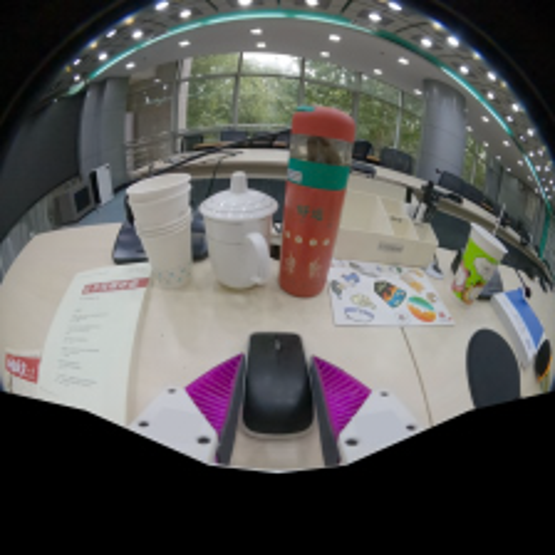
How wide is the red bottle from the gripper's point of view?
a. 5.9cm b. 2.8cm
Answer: a. 5.9cm
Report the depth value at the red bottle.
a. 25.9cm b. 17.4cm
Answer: b. 17.4cm
